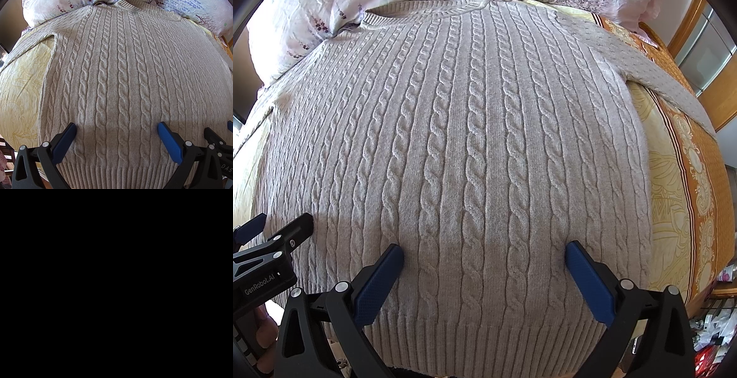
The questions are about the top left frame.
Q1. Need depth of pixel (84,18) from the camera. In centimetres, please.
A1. 18.9 cm.

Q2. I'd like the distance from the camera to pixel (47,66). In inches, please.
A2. 5.8 in.

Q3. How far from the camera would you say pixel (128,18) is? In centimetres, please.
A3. 18.7 cm.

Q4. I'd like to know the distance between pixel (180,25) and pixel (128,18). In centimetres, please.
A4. 16.7 cm.

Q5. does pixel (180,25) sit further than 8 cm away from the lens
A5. Yes.

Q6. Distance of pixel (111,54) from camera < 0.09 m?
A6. No.

